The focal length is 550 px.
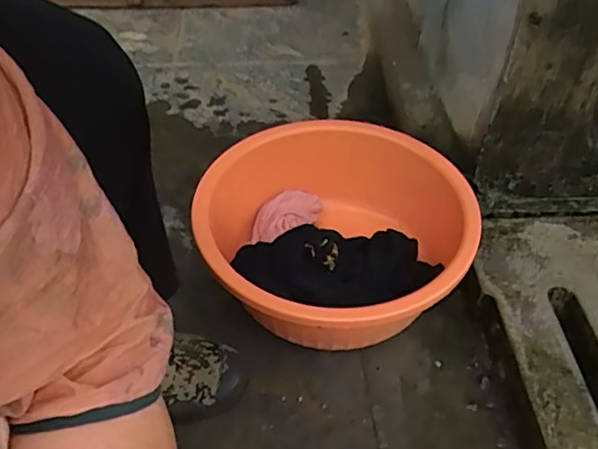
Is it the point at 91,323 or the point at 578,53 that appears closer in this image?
the point at 91,323

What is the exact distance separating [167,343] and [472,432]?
42.2 cm

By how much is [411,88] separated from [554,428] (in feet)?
2.080

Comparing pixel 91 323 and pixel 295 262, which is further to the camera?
pixel 295 262

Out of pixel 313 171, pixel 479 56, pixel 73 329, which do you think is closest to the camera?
pixel 73 329

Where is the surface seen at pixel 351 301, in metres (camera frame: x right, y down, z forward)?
(0.057, 0.083, 0.595)

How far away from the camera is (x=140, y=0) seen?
1416 mm

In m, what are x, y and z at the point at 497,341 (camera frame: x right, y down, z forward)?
(0.239, 0.141, 0.644)

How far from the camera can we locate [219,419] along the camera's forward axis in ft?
2.071

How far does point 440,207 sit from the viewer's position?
77.9 centimetres

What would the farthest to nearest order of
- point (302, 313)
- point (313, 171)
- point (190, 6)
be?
point (190, 6)
point (313, 171)
point (302, 313)

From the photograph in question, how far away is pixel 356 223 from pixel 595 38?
0.407 m

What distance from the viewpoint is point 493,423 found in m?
0.622

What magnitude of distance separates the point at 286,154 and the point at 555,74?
37.6 centimetres

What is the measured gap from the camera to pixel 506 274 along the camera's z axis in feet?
2.269

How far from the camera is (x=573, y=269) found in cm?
70.0

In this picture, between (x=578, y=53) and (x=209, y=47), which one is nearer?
(x=578, y=53)

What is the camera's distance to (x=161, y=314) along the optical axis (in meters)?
0.348

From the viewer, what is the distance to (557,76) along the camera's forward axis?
64.1 cm

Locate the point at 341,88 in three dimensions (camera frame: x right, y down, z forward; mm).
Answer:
(90, -283, 1139)

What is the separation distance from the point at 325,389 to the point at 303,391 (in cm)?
2.6

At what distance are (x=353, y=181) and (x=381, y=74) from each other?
0.448 meters

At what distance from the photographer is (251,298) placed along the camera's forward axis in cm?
57.9
